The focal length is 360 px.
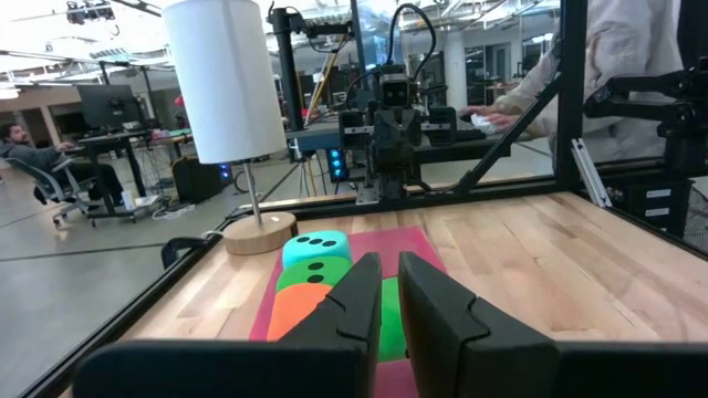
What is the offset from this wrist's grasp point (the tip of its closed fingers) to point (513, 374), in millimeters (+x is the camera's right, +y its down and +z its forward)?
(9, 2, -66)

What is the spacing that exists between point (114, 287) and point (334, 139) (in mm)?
2389

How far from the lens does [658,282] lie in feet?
1.321

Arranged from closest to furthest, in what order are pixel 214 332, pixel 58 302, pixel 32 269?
pixel 214 332 < pixel 58 302 < pixel 32 269

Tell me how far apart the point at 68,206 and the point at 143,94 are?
178.5 cm

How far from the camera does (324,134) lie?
46.08 inches

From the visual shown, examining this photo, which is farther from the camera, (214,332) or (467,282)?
(467,282)

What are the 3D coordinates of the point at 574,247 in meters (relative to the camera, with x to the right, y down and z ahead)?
(0.311, 0.064, 0.508)

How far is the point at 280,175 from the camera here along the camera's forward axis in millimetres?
4176

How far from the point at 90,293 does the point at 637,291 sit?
10.508 feet

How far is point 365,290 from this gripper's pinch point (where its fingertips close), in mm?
33

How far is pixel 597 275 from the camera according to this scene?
433mm

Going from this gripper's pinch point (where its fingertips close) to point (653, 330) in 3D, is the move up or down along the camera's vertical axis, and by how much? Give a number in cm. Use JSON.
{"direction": "down", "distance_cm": 10.2}

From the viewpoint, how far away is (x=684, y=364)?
0.035m

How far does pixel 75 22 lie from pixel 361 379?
628.6cm

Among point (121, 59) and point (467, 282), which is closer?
point (467, 282)

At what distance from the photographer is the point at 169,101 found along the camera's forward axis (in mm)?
5001

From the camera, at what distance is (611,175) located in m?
0.735

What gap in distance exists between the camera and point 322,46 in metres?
1.400

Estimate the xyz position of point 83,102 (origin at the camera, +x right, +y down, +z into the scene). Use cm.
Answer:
(-270.1, -98.8, 350.0)

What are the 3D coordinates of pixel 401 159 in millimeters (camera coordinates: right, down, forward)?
(89, -86, 728)

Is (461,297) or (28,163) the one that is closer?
(461,297)

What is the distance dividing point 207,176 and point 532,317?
4.614m

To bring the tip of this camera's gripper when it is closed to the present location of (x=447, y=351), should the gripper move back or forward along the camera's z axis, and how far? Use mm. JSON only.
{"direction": "back", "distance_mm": 44}

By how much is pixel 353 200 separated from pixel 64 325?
240.5cm

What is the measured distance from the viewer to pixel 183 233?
3536 mm

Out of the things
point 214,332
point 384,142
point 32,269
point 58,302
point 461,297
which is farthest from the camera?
point 32,269
